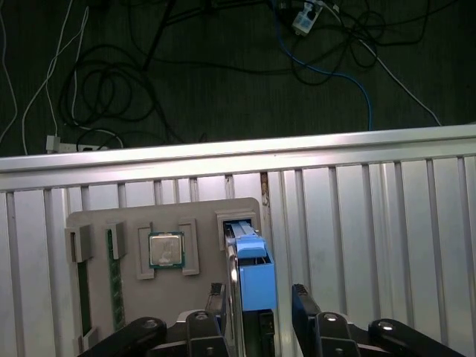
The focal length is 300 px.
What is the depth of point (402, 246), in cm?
34.4
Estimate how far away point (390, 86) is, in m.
1.222
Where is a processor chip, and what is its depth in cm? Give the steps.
Pixel: (166, 245)
Endpoints: (165, 233), (167, 267)
Span in the image = √((167 - 165)² + (267 - 233)²) = 34 px
Actual span ≈ 3.6 cm
Depth = focal length · actual span / span in the image = 300 · 3.6 / 34 = 31.8 cm
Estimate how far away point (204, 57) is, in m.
1.177
